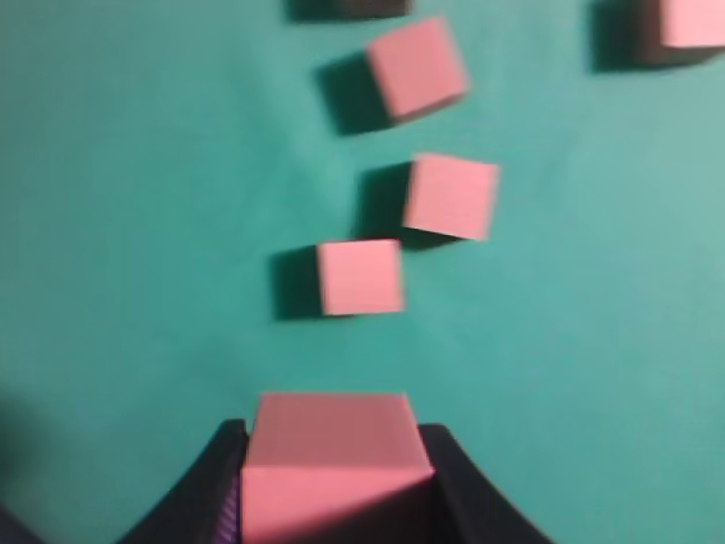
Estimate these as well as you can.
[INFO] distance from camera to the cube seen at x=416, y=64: 10in
